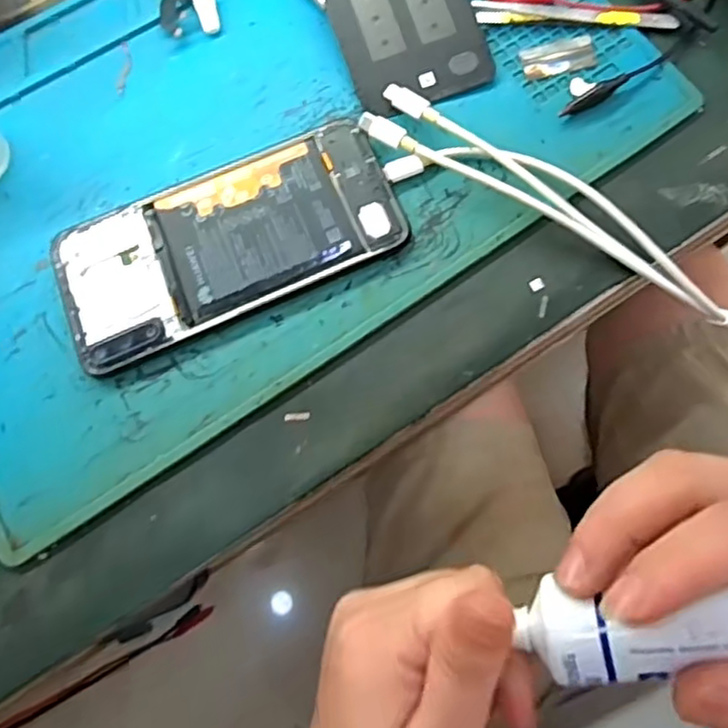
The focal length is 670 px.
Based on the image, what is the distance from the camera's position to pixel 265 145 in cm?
32.2

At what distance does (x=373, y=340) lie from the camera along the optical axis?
1.002ft

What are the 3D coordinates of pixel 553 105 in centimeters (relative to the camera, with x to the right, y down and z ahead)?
(9.6, -13.0, 31.5)

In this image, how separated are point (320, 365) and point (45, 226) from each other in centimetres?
15.1

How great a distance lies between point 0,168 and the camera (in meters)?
0.326

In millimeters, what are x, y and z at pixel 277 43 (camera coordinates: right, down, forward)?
(-47, -171, 331)

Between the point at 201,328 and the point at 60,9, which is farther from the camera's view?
the point at 60,9

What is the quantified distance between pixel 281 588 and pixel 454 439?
62.7 centimetres

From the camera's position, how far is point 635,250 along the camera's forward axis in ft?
0.979

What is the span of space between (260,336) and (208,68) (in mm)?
148

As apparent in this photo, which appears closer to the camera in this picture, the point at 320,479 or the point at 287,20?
the point at 320,479

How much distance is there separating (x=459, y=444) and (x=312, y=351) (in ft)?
0.729

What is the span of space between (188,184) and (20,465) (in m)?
0.142

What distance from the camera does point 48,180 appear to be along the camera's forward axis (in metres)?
0.326

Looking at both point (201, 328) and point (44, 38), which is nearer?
point (201, 328)

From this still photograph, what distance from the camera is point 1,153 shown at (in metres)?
0.324

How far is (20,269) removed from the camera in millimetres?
319

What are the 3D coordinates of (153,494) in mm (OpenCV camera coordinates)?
(-88, 51, 303)

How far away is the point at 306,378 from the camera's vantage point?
0.305m

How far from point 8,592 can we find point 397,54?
292 millimetres

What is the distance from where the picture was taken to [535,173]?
0.300 meters
